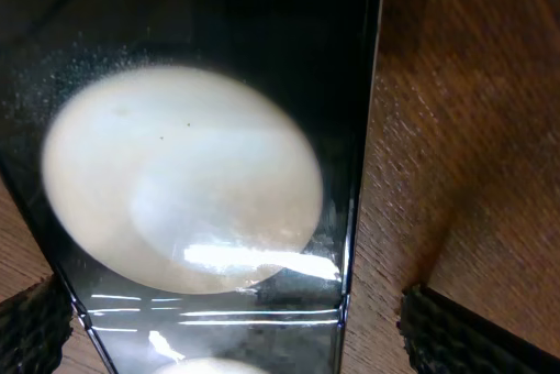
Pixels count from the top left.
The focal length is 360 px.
fingertip centering move for the phone seen at <29, 36>:
Left by 4 cm; up by 7 cm.
